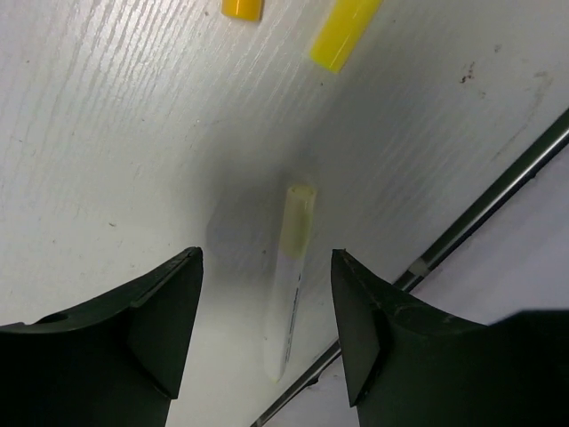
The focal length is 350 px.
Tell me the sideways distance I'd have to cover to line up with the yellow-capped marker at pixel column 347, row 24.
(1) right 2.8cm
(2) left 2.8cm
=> (1)
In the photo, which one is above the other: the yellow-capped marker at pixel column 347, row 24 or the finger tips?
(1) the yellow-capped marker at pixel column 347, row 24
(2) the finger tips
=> (1)
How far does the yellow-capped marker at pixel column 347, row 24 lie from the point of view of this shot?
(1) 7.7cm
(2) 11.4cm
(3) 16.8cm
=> (2)
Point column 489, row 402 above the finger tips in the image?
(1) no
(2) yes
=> (1)
